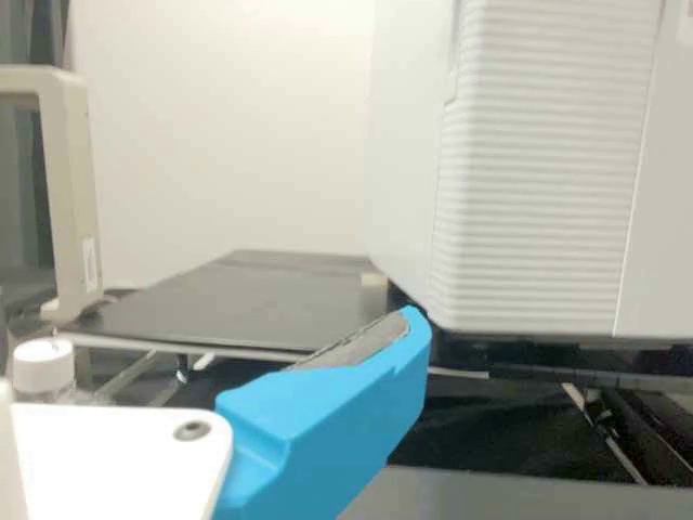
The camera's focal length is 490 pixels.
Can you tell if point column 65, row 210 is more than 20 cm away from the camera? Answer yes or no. yes
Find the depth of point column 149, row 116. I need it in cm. approximately 119.6 cm
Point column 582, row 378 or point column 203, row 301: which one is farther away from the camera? point column 203, row 301
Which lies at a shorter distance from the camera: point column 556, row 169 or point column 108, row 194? point column 556, row 169
